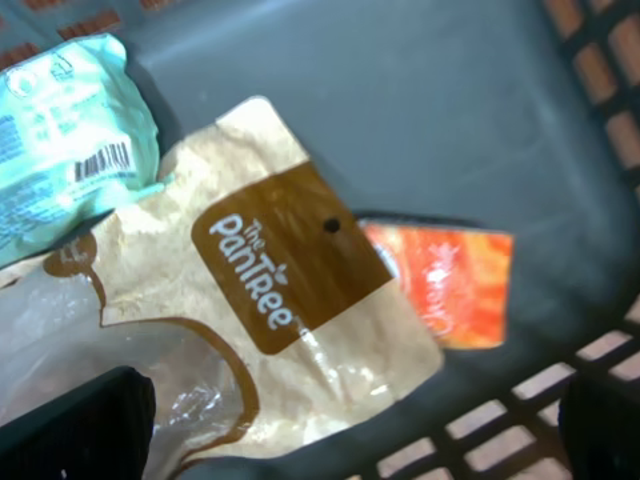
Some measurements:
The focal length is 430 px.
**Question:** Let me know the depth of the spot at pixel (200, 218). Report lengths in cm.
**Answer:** Approximately 19.1 cm.

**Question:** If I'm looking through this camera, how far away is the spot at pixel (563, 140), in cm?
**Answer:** Approximately 21.9 cm.

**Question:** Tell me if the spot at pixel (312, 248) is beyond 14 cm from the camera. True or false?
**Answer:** True.

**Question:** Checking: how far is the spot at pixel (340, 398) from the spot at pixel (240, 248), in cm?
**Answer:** Approximately 7.3 cm.

